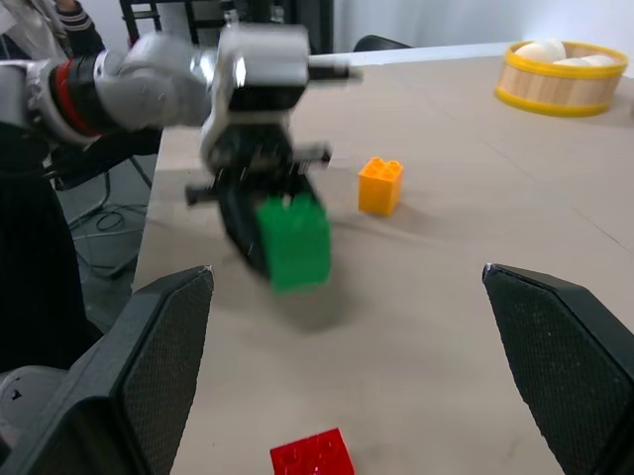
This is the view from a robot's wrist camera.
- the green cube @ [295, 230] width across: 4cm
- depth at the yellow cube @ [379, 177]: 32cm
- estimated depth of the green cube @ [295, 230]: 21cm
